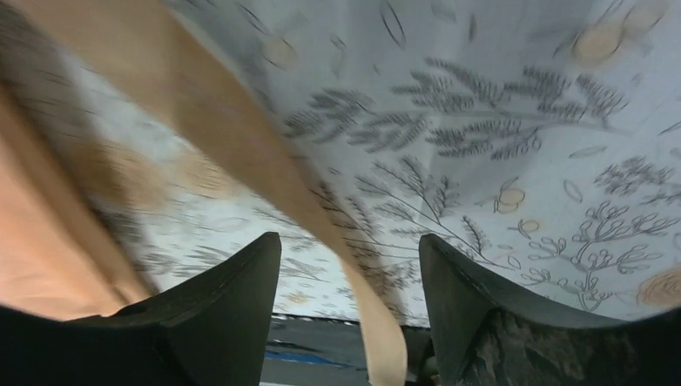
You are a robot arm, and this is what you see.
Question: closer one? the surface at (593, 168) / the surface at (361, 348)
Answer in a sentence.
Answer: Between the surface at (593, 168) and the surface at (361, 348), the one closer to the camera is the surface at (593, 168).

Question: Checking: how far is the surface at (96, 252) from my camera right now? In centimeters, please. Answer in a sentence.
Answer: Seen from the camera, the surface at (96, 252) lies at a depth of 18.0 cm.

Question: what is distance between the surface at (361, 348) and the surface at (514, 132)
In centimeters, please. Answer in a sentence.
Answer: A straight line from the surface at (361, 348) to the surface at (514, 132) would be 18.2 cm long.

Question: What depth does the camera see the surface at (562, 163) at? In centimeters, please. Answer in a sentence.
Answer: Relative to the camera, the surface at (562, 163) sits at a depth of 12.8 cm.

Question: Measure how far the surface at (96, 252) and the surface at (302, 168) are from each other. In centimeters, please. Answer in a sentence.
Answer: The segment joining the surface at (96, 252) and the surface at (302, 168) has a length of 11.3 cm.

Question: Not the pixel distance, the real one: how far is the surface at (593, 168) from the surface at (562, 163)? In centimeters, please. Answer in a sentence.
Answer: Between the surface at (593, 168) and the surface at (562, 163), the distance is 1.1 cm.

